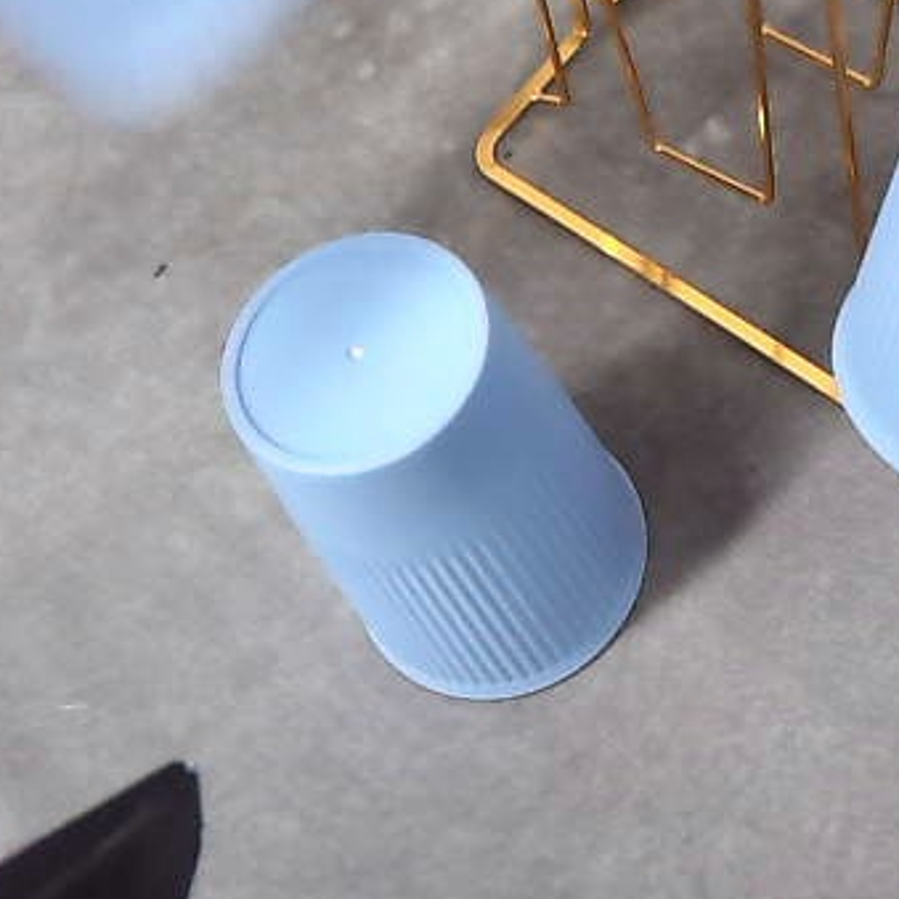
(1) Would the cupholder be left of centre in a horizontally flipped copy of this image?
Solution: Yes
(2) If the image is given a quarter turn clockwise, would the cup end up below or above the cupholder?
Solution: Above
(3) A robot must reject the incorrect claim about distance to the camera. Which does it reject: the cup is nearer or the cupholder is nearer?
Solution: The cupholder is nearer
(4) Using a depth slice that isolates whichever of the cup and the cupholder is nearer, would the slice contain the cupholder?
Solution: No
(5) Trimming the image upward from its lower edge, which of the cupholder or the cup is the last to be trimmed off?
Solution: The cupholder
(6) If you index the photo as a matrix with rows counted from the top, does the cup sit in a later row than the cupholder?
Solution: Yes
